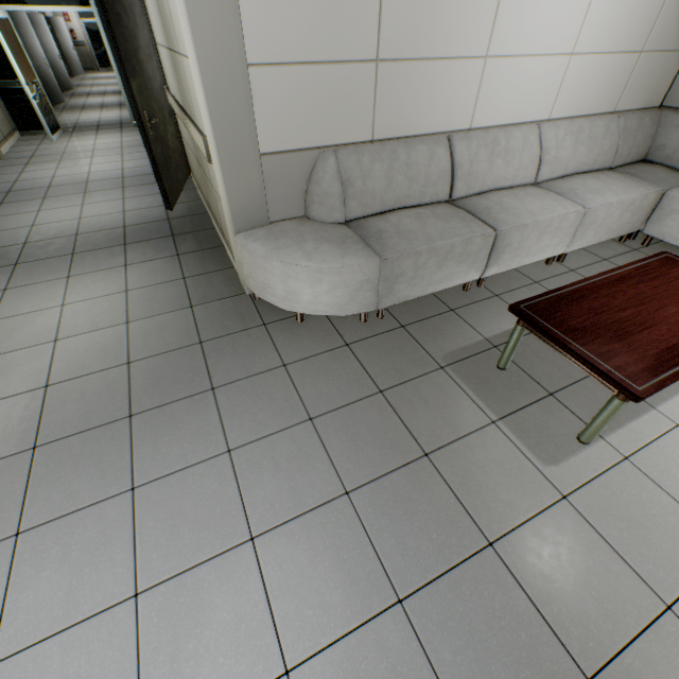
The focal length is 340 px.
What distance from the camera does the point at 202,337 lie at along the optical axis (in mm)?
2637

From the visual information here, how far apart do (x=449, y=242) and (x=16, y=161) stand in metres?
7.82

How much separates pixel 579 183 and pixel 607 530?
10.6 feet

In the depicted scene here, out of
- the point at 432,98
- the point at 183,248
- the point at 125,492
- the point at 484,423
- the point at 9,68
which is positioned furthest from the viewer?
the point at 9,68

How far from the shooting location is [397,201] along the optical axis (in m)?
2.84

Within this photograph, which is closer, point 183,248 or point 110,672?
point 110,672

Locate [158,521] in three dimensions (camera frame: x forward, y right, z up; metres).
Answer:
(1.66, -0.88, -0.89)

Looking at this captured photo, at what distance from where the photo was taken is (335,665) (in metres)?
1.29

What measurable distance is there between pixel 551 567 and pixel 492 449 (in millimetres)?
581

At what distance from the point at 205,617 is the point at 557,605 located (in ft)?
4.80

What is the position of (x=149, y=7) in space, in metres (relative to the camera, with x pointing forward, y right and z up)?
(3.85, -2.16, 3.76)

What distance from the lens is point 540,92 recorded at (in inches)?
123

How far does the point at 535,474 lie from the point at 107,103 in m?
14.6

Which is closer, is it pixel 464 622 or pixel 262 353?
pixel 464 622

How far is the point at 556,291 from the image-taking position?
219 cm

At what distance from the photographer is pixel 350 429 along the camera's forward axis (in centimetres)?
204

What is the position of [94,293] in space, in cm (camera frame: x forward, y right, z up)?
(307, -221, 42)

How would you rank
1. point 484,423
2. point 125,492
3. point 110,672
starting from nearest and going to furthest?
point 110,672
point 125,492
point 484,423

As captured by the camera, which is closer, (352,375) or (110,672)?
(110,672)

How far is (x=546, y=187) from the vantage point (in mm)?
3373

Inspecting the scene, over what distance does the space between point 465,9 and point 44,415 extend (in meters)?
3.95

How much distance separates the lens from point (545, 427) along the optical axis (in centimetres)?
206

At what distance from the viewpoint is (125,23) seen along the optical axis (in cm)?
354
